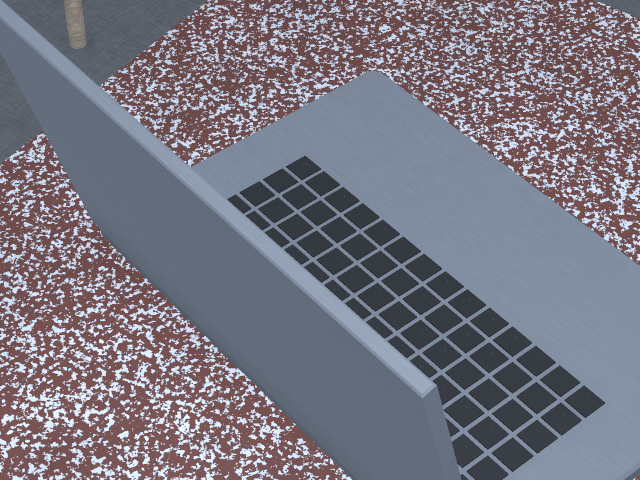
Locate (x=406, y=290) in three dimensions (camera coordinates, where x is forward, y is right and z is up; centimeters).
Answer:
(90.8, 5.2, -3.0)

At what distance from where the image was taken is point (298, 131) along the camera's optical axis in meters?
1.008

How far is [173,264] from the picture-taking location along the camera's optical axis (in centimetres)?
83.1

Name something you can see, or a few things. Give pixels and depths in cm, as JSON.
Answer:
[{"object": "laptop", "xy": [392, 253], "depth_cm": 93.0}]

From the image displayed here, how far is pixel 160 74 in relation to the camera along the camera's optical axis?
1066mm

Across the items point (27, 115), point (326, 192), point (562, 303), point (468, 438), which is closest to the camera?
point (468, 438)

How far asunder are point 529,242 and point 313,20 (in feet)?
0.889

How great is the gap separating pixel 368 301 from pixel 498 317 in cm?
7.7

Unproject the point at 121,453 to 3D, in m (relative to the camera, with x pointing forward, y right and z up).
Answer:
(0.839, -0.109, -0.118)

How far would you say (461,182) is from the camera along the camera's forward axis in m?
0.975

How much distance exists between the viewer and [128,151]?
730 mm

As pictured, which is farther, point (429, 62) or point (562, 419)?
point (429, 62)

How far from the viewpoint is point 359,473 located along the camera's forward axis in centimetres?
80.4

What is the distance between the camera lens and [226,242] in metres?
0.691

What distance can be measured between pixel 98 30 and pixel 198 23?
1500 mm

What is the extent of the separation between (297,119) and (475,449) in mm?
288

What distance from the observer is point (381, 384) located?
2.088 feet

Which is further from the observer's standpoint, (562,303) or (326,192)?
(326,192)
